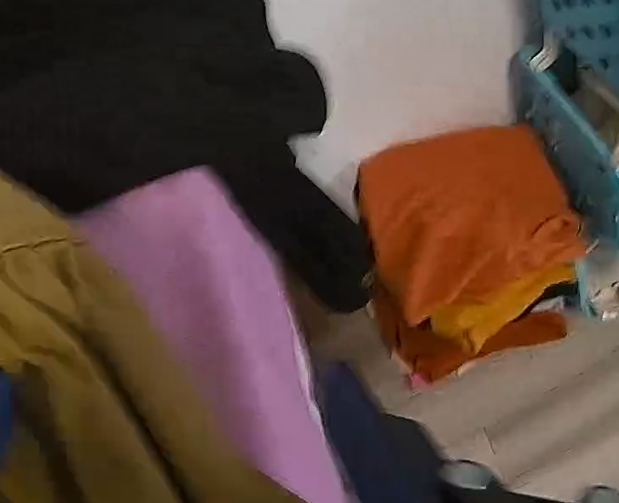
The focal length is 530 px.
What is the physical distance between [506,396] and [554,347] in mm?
101

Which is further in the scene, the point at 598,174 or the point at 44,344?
the point at 598,174

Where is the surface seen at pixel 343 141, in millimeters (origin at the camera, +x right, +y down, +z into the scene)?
(44, -132, 641)

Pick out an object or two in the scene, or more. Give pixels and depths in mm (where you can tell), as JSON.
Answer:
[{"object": "black garment", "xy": [129, 77]}, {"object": "sleeve", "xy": [78, 418], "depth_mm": 115}]

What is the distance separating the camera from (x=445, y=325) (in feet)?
2.01

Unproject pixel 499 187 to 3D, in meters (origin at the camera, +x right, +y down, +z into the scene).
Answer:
(0.231, -0.072, 0.603)

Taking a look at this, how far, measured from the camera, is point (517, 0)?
0.52m

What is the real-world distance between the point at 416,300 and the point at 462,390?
224 millimetres

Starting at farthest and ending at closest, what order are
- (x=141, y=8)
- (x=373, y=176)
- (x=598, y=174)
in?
(x=373, y=176)
(x=598, y=174)
(x=141, y=8)

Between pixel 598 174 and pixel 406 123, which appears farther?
pixel 406 123

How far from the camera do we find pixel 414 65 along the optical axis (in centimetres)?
58.8

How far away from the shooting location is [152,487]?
0.359 ft

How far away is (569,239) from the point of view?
563 millimetres

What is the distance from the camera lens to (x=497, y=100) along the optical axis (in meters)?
0.65

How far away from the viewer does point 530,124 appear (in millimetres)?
602

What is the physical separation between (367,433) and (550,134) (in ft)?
1.88

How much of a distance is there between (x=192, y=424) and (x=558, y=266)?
22.82 inches

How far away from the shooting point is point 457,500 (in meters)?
0.07
